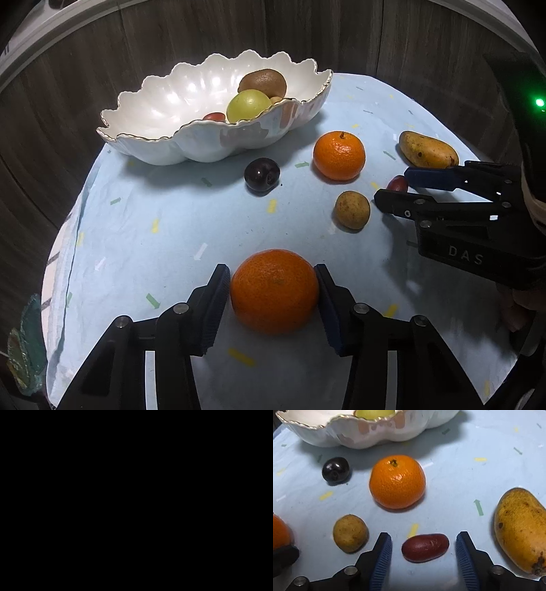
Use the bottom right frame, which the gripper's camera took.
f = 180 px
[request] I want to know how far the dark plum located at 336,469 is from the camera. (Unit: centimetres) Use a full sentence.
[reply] The dark plum located at 336,469 sits 15.8 cm from the camera.
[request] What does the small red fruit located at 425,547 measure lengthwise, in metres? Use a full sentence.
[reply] The longest measurement of the small red fruit located at 425,547 is around 0.033 m.
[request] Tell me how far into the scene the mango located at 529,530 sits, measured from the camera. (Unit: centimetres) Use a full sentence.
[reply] The camera sees the mango located at 529,530 at a depth of 9.8 cm.
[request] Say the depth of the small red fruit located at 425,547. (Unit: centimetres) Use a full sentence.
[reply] The distance between the lens and the small red fruit located at 425,547 is 11.4 cm.
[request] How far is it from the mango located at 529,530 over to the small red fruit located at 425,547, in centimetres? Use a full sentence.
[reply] The actual distance between the mango located at 529,530 and the small red fruit located at 425,547 is close to 7.0 cm.
